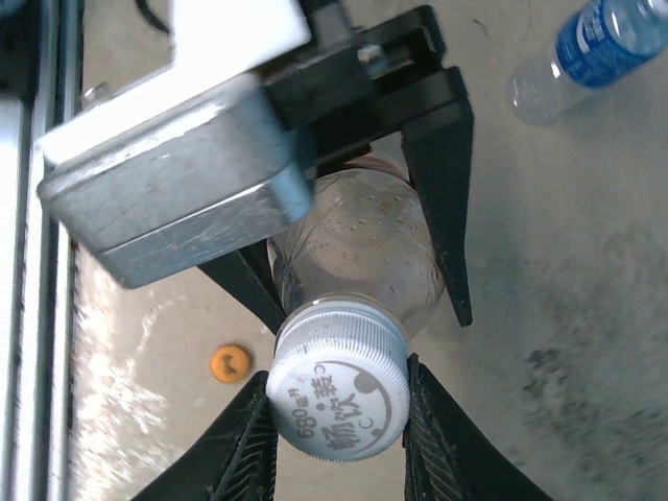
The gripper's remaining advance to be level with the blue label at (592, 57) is 10.7 inches.
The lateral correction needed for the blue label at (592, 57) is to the right.
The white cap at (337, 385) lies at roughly 3.2 inches from the camera.
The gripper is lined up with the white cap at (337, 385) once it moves 0.0 inches left and 0.5 inches up.
